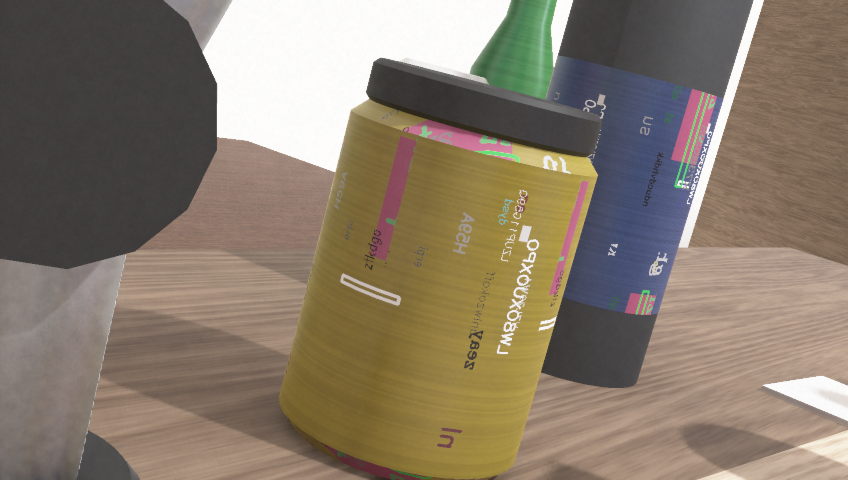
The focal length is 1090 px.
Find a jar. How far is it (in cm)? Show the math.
Location: (438, 275)
Edge pixels: (316, 249), (557, 313)
Size in the image = √((557 - 316)² + (313 - 249)²) = 249 px
True size ≈ 8.6 cm
Depth = focal length · true size / size in the image = 1090 · 8.6 / 249 = 37.6 cm
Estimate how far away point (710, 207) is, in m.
5.72
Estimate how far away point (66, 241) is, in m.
0.19
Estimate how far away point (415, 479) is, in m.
0.36
